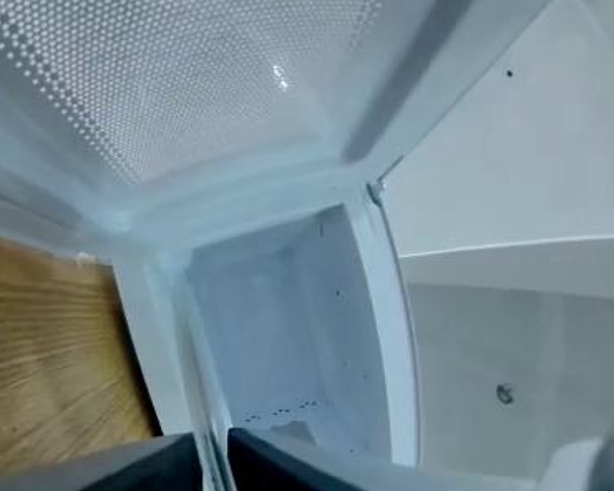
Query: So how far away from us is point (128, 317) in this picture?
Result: 158 mm, roughly.
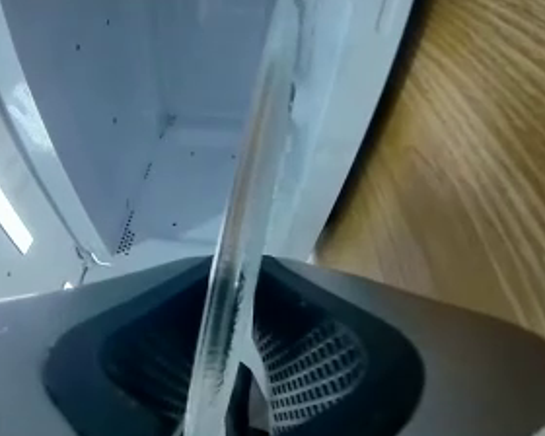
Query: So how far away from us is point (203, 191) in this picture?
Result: 393 mm, roughly.
